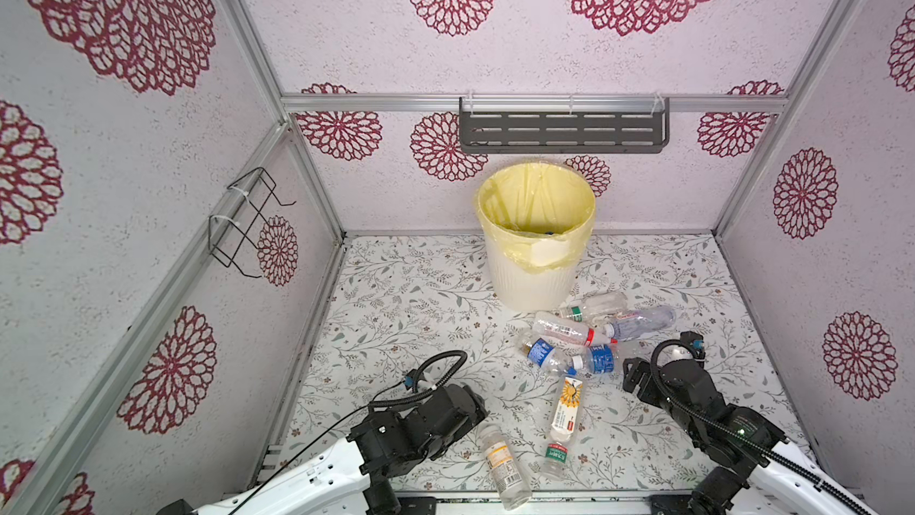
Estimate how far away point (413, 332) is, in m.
1.02
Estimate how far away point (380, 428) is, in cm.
54.9
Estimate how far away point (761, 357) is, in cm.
97.4
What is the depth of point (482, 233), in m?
0.92
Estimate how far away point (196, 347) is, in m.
0.72
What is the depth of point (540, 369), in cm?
94.1
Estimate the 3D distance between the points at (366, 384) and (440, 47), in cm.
76.7
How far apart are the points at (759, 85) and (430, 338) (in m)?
0.99
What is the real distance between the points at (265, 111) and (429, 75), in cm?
38.4
